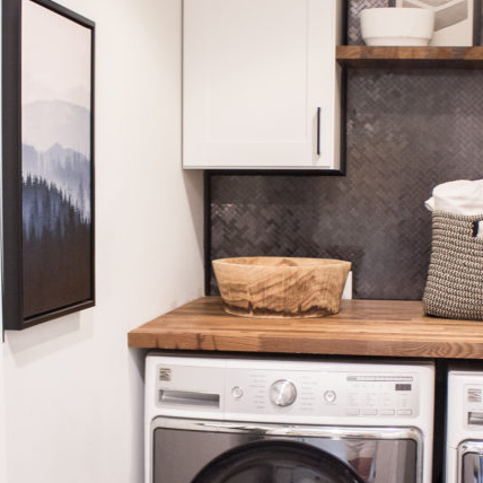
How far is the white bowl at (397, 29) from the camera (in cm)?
275.2
